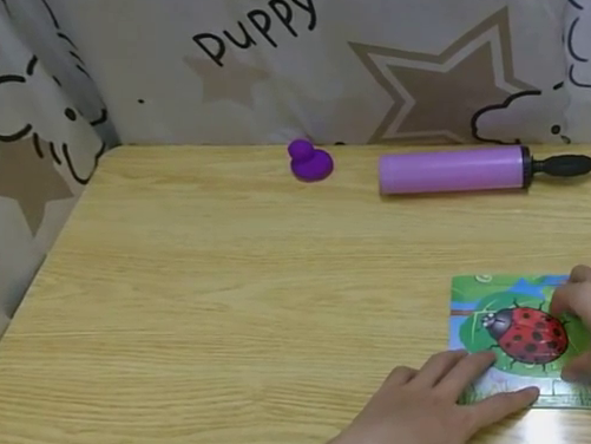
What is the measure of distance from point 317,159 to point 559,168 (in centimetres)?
28.0

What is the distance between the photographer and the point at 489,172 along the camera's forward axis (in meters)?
0.599

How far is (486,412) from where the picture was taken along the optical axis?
42.9cm

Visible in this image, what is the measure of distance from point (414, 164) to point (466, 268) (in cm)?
13.8

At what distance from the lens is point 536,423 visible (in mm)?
453

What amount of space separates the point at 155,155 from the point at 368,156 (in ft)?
0.842

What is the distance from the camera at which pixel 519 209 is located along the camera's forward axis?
1.998 feet

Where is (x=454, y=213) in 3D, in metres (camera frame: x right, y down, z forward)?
(0.171, -0.013, 0.630)

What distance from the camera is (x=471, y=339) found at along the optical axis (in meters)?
0.521

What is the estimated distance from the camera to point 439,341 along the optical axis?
53.0 cm

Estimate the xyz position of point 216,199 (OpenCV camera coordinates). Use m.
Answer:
(-0.084, -0.027, 0.725)

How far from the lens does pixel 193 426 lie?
1.814ft

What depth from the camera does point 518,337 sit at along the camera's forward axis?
506 millimetres

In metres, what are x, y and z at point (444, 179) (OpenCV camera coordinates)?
(0.157, -0.052, 0.619)

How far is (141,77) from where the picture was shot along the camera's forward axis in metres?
0.743
